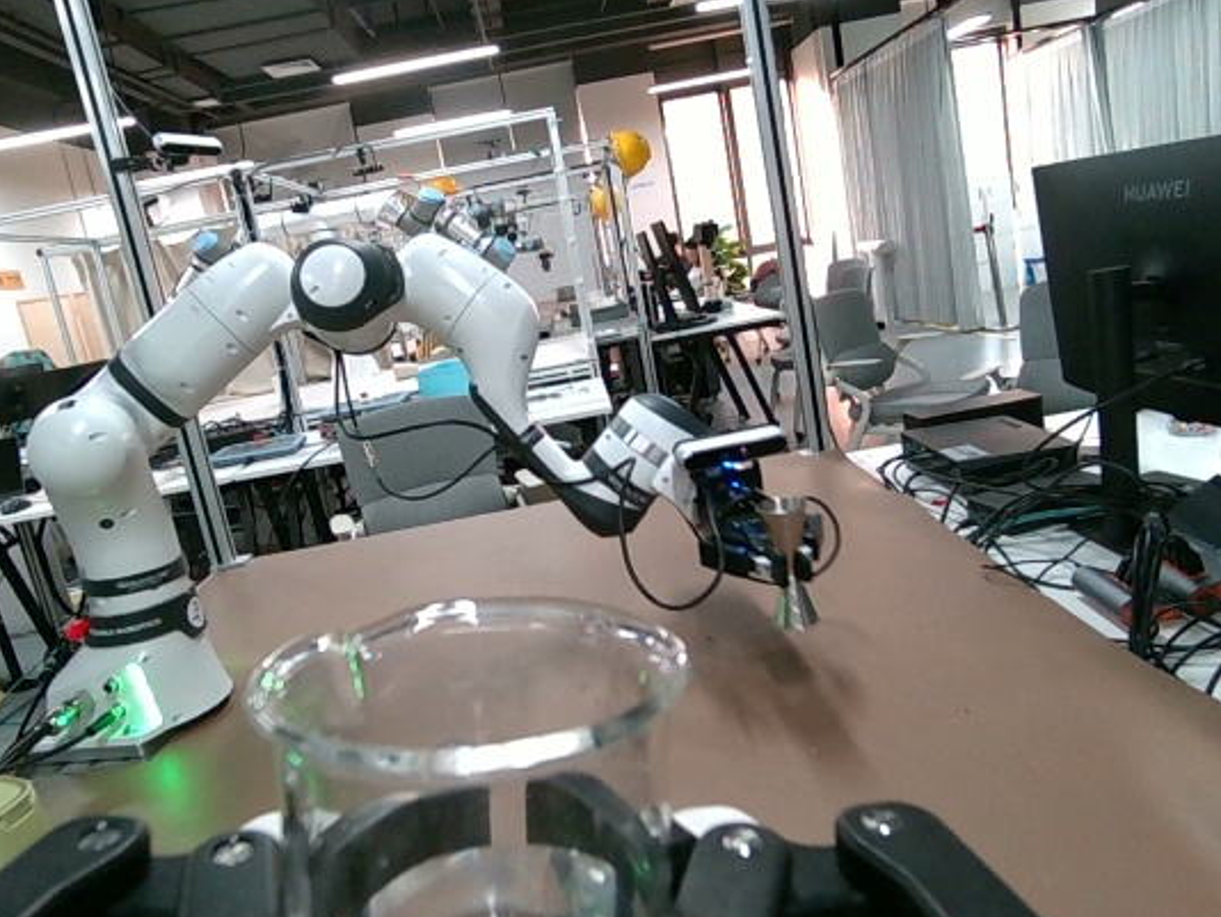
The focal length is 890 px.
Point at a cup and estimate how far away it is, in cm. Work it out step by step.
Pixel: (476, 819)
Edges: (284, 790), (661, 790)
Apparent span = 661 - 284 = 377 px
True span ≈ 4.7 cm
Depth = focal length × true span / apparent span = 890 × 4.7 / 377 = 11.1 cm
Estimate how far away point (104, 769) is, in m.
0.954
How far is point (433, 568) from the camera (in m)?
1.438
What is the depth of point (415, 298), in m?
0.976
